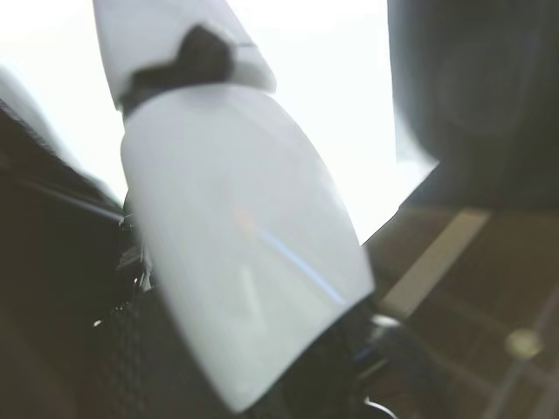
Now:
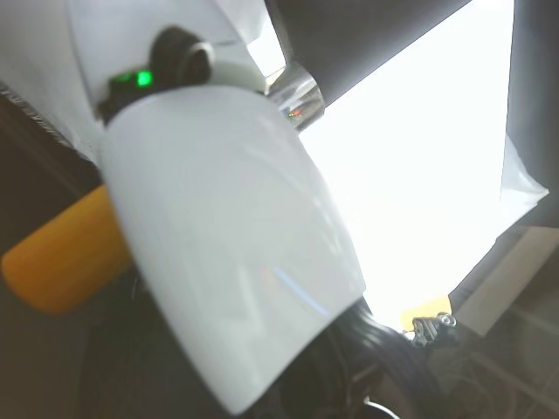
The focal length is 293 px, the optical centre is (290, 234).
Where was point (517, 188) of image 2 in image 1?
[409, 160]
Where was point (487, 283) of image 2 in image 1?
[412, 271]
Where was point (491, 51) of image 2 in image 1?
[371, 17]
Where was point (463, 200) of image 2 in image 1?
[358, 160]
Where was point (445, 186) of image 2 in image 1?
[338, 141]
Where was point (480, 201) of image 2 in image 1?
[376, 164]
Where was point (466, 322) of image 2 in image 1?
[392, 307]
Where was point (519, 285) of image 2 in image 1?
[438, 273]
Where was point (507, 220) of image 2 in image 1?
[404, 189]
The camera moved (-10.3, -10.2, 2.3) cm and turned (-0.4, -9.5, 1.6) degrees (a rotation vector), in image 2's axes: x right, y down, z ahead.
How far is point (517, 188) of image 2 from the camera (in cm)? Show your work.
Same point in image 1: (409, 160)
Lens distortion: too large to triangulate
Depth by eye ≈ 63.0 cm
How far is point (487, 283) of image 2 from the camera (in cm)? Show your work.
Same point in image 1: (412, 271)
Lens distortion: too large to triangulate
Depth by eye ≈ 189.8 cm
